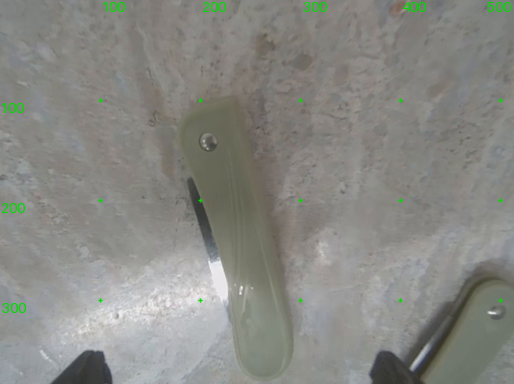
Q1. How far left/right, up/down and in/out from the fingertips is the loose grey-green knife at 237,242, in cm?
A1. left by 0.1 cm; up by 1.5 cm; forward by 3.2 cm

